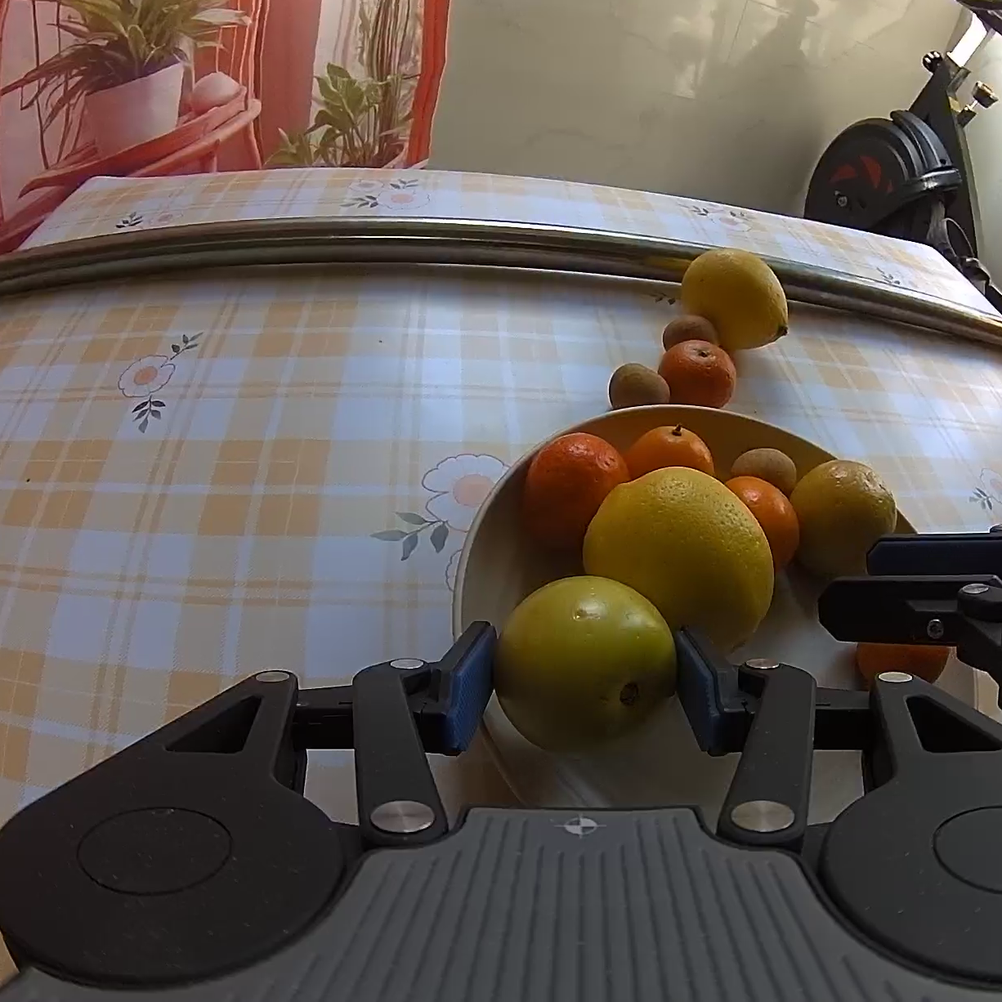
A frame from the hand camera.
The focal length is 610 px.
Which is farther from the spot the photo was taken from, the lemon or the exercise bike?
the exercise bike

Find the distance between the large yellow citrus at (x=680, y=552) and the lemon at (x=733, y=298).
19.2cm

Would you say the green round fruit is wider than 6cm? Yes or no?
no

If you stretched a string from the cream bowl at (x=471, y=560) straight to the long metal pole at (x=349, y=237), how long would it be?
22.9cm

